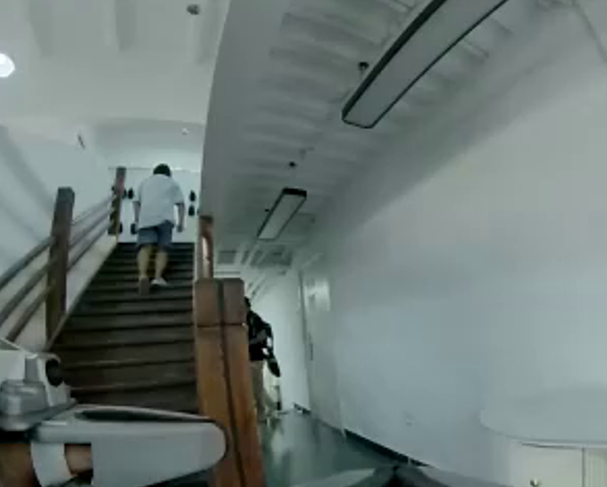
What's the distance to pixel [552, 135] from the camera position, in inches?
I'd say 46.3 in.
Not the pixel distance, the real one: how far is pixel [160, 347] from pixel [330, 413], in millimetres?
About 2012 mm apart.
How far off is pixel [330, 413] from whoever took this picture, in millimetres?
It's roughly 3359 mm from the lens.
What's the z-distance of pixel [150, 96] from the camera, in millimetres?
The depth is 4120 mm.
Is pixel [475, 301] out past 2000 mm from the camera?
No
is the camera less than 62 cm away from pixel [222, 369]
No
